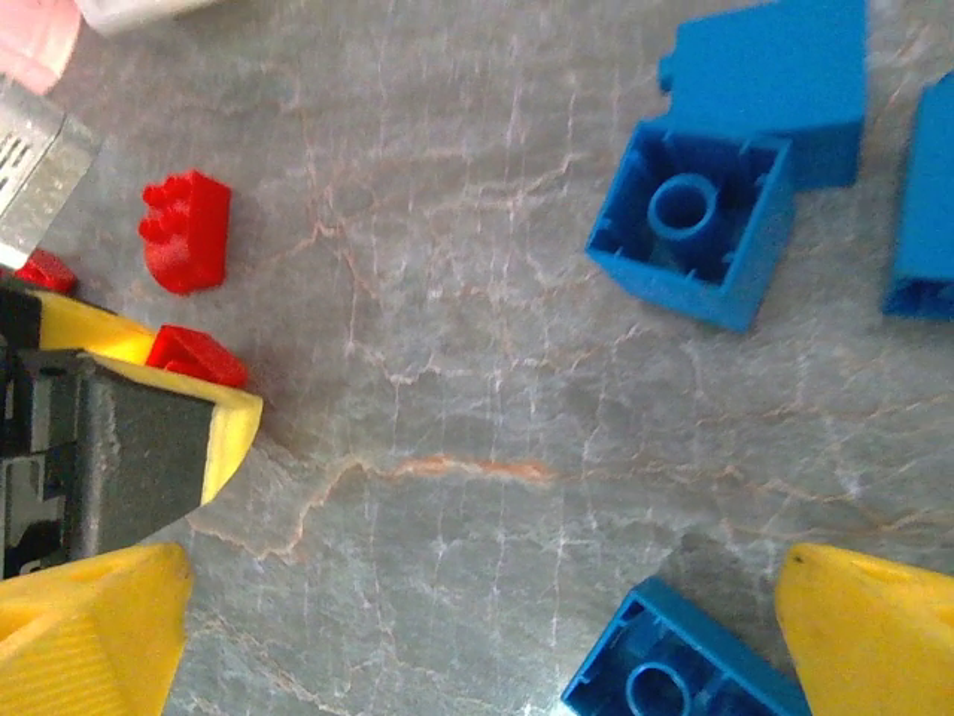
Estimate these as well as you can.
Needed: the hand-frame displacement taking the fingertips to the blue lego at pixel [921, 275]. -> 0.079 m to the right, 0.039 m up, 0.032 m forward
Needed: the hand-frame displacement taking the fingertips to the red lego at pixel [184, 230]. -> 0.127 m to the left, 0.012 m up, 0.174 m forward
